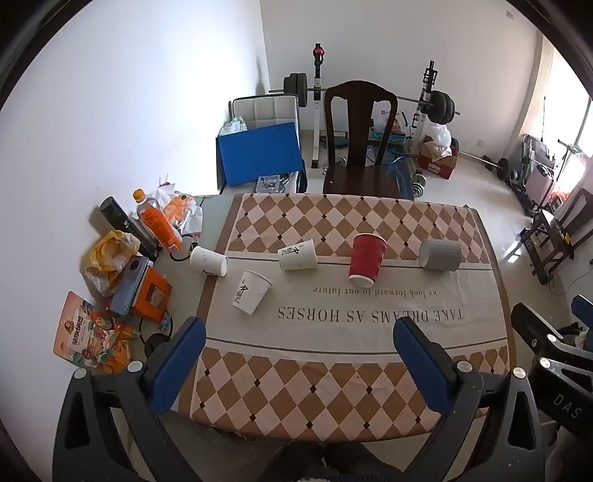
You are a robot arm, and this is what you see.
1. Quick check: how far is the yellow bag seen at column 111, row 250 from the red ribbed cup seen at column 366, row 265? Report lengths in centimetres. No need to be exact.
About 65 centimetres
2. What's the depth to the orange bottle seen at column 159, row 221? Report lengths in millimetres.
About 530 millimetres
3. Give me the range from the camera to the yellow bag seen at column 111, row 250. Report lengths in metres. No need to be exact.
About 0.45 metres
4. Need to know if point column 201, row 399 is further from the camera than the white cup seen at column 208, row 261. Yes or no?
No
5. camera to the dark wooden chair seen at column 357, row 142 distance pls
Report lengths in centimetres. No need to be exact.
About 122 centimetres
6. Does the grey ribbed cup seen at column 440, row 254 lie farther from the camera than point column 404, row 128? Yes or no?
No
